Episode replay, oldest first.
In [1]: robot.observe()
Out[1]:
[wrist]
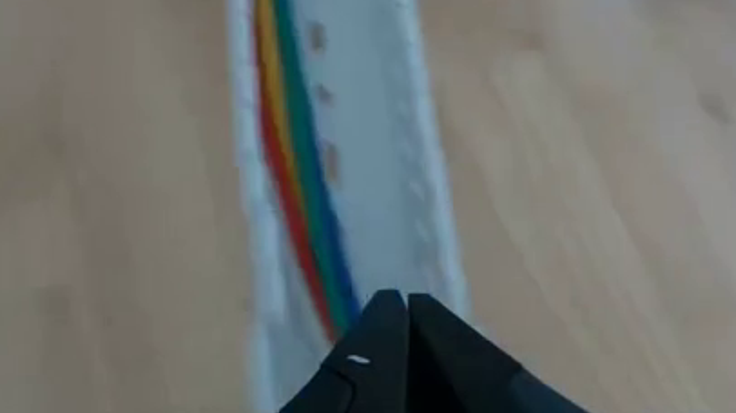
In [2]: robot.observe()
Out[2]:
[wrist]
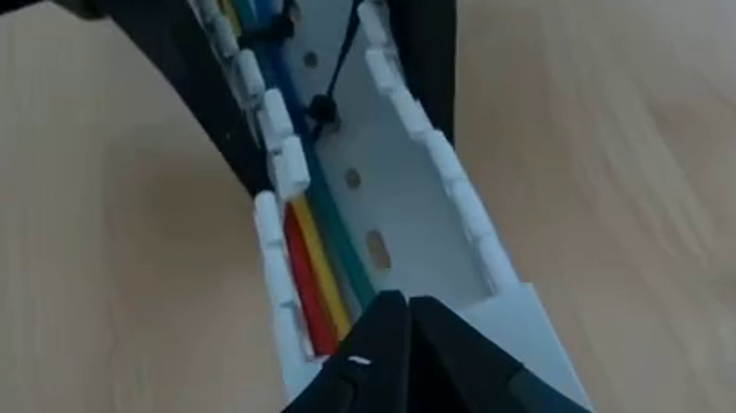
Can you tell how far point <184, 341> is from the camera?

149 mm

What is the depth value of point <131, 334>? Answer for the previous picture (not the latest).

177 mm

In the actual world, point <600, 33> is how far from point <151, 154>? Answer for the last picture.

132 mm

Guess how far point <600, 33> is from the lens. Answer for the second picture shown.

168 mm

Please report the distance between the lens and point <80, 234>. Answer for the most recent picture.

163 mm

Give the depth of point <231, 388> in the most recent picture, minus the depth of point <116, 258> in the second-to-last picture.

-41 mm

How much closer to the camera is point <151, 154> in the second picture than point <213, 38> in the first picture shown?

44 mm

